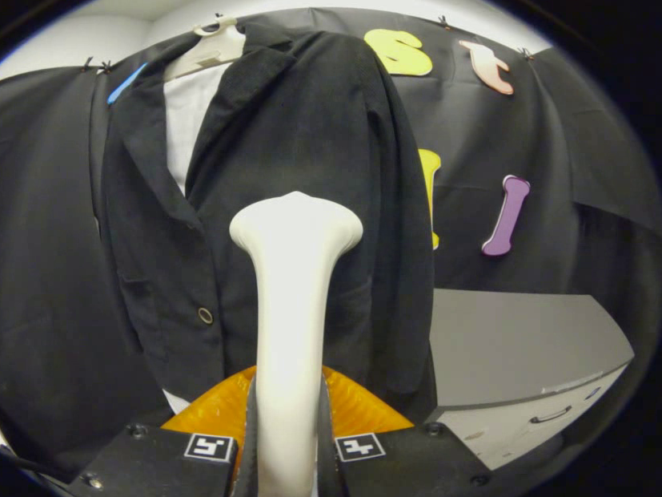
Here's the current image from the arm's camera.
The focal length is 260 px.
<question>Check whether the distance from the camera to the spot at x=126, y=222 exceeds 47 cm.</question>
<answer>No.</answer>
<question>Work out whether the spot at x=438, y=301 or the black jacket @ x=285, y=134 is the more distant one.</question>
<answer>spot at x=438, y=301</answer>
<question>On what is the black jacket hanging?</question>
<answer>A clothes hanger.</answer>
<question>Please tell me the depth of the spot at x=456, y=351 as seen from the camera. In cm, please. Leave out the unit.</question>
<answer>29.0</answer>
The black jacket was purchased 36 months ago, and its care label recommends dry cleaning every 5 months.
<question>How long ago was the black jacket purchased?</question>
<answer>36 months ago.</answer>
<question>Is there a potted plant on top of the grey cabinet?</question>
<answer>No, there is no potted plant on top of the cabinet.</answer>
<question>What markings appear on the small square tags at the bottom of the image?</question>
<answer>The tags bear black-and-white geometric patterns resembling fiducial markers.</answer>
